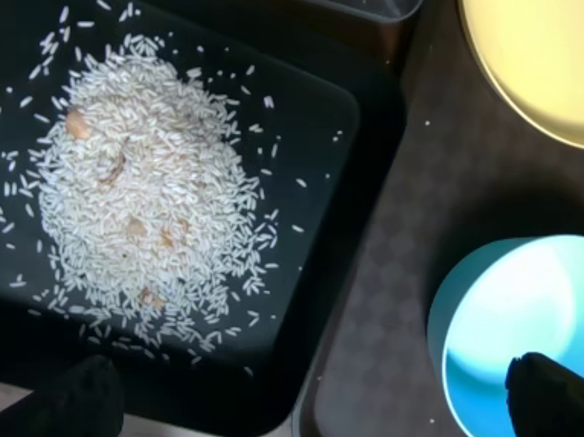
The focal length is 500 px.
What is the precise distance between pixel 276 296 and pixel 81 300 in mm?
98

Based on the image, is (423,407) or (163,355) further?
(423,407)

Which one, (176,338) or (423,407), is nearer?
(176,338)

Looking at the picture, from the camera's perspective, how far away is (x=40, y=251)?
0.24m

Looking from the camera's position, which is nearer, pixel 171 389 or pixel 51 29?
pixel 51 29

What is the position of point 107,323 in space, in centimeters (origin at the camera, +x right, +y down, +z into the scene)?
(-9.3, 5.3, 25.6)

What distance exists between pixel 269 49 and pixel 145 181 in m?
0.09

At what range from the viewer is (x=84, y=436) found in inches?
3.30

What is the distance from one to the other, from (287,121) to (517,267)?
159 millimetres

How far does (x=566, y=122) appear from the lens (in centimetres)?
27.3

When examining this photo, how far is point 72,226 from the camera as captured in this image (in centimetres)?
24.5

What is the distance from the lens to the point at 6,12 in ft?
0.74

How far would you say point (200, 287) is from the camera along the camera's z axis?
0.854ft

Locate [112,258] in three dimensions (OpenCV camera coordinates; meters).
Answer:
(-0.089, 0.020, 0.250)

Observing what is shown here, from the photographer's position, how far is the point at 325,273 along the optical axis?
0.26 m

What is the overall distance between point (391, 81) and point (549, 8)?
4.71 inches

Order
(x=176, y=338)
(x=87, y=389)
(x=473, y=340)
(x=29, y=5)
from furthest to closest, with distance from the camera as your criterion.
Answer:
1. (x=473, y=340)
2. (x=176, y=338)
3. (x=29, y=5)
4. (x=87, y=389)

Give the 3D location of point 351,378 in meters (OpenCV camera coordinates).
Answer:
(0.034, 0.091, 0.282)

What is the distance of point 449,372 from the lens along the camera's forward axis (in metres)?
0.28

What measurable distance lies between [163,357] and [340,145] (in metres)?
0.14

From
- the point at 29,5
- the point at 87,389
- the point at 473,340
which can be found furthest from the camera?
the point at 473,340

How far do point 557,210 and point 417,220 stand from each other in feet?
0.29

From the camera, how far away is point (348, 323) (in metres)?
0.28
